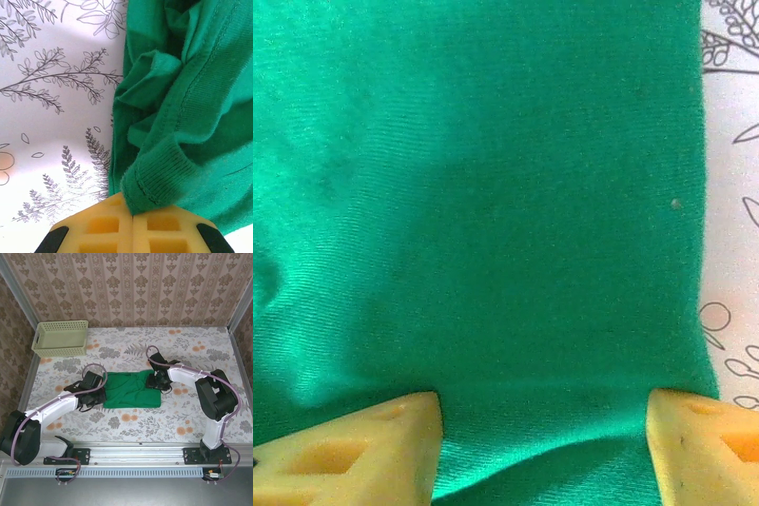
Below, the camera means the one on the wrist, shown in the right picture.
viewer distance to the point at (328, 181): 0.090 m.
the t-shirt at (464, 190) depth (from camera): 0.085 m.
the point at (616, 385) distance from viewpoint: 0.089 m.
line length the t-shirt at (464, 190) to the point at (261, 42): 0.050 m.
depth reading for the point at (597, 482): 0.093 m.
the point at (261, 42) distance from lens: 0.085 m.
